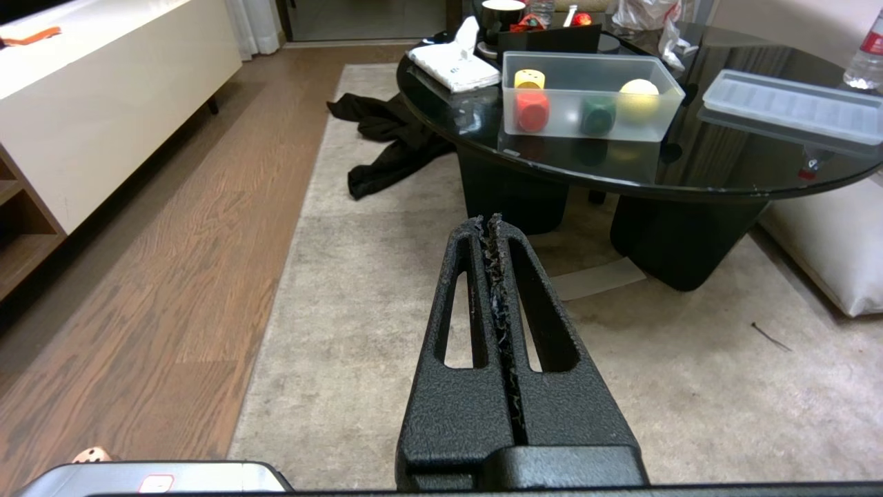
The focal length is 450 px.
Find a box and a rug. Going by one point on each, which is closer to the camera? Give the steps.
Box: at (587, 111), depth ~ 65.8 cm
Rug: at (749, 411), depth ~ 78.9 cm
Compare the depths: 65.8 < 78.9
Answer: box
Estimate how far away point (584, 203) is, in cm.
125.5
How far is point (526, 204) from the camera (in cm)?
109.1
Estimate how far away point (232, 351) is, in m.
0.90
